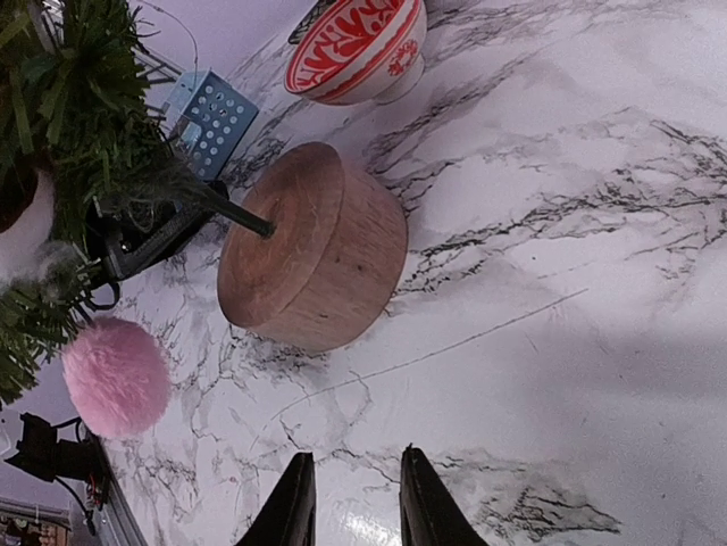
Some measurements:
> Depth estimate for the spot at (315, 99), please. Use a full sentence.
The distance between the lens and the spot at (315, 99) is 23.1 cm.
> how far away is the spot at (337, 521) from the camera in this shot
Use a full sentence.
In camera coordinates, the spot at (337, 521) has a depth of 16.4 cm.
> Camera-to-spot at (351, 195) range? Use a full sentence.
In this image, the depth of the spot at (351, 195) is roughly 17.5 cm.
> For the spot at (48, 60) and the spot at (464, 188), which is farther from the camera? Use a full sentence.
For the spot at (48, 60) versus the spot at (464, 188), the deeper object is the spot at (464, 188).
> Find the depth of the spot at (574, 421). Use a full sentence.
The spot at (574, 421) lies at roughly 11.5 cm from the camera.
